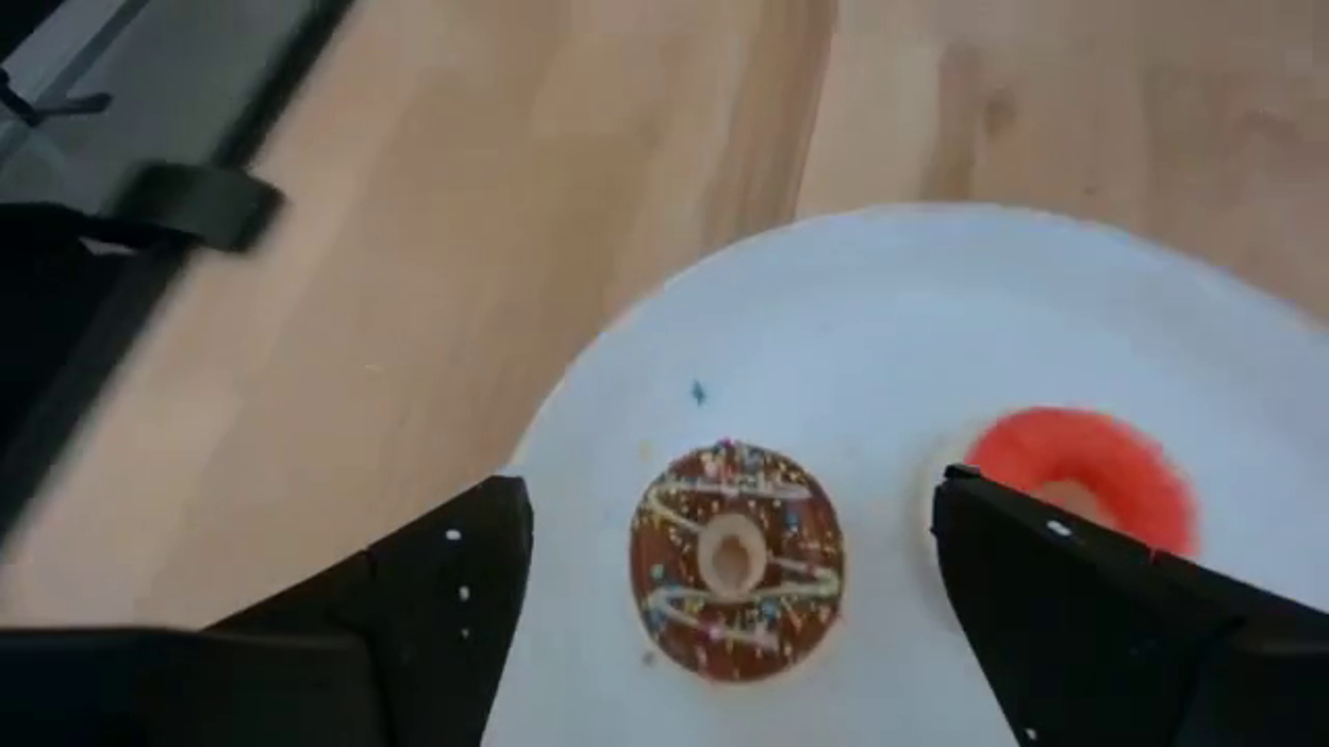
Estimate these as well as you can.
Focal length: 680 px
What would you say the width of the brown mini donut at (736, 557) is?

about 42 mm

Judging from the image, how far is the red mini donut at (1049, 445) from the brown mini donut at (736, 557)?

about 66 mm

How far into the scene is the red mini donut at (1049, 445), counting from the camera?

about 132 mm

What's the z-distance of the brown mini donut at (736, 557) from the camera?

about 134 mm

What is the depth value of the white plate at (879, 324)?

about 152 mm

